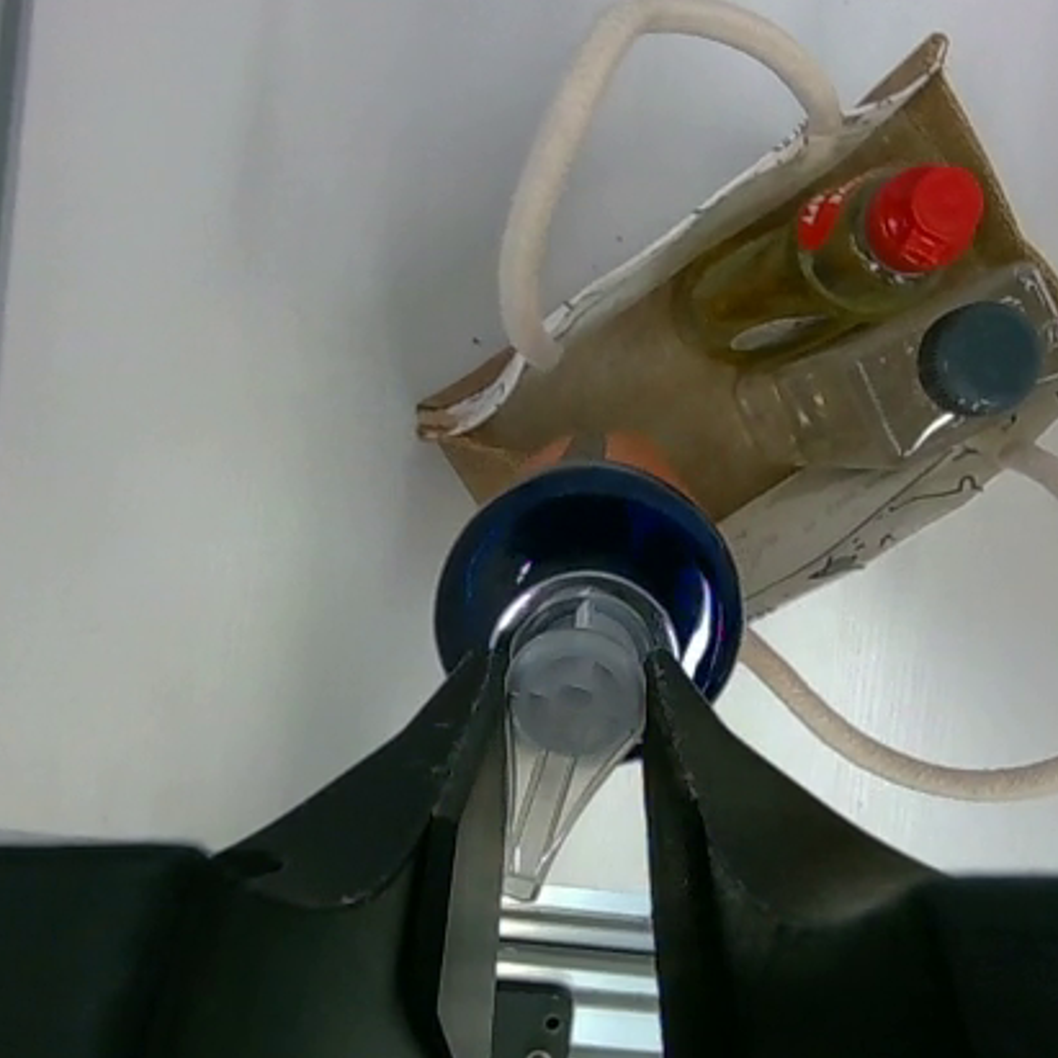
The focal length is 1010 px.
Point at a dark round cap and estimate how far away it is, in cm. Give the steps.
Position in the image: (976, 356)
Endpoints: (920, 369), (1037, 350)
Span in pixels = √((1037 − 920)² + (369 − 350)²) = 119 px
Actual span ≈ 3.7 cm
Distance from the camera = focal length × actual span / span in pixels = 1010 × 3.7 / 119 = 31.4 cm
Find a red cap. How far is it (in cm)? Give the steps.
Position in the image: (925, 214)
Endpoints: (866, 218), (979, 218)
Span in pixels = 979 − 866 = 113 px
Actual span ≈ 3.2 cm
Distance from the camera = focal length × actual span / span in pixels = 1010 × 3.2 / 113 = 28.6 cm
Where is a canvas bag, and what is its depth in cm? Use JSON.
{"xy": [598, 364], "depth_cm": 47.7}
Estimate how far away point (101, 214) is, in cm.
46.1
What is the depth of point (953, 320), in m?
0.312
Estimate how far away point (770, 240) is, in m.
0.355
